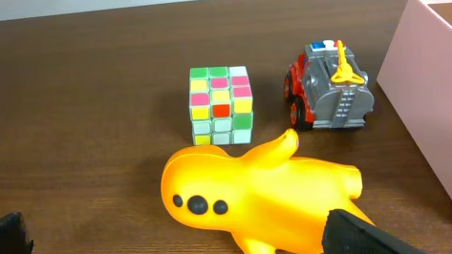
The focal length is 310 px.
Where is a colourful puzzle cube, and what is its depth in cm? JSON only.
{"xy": [220, 84], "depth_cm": 28.9}
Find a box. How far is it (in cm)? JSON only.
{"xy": [432, 71], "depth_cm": 25.8}
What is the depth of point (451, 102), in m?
0.238
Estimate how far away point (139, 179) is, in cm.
29.2
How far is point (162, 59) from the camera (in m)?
0.444
